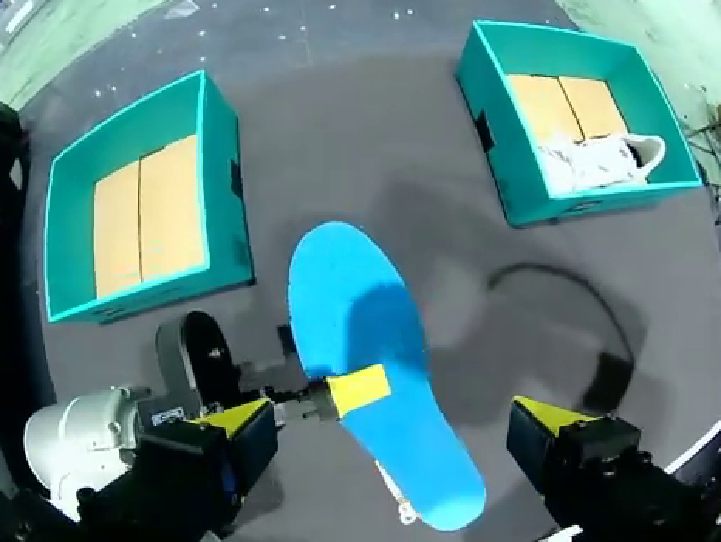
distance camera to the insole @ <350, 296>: 8.9 inches
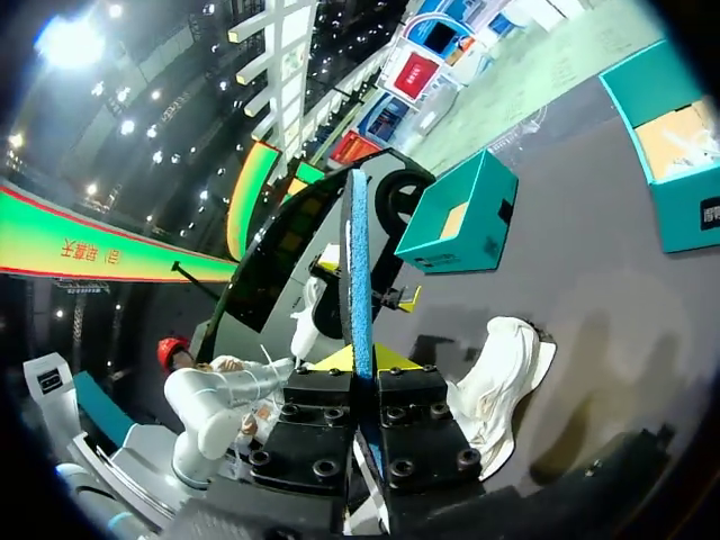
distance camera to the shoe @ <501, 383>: 9.3 inches
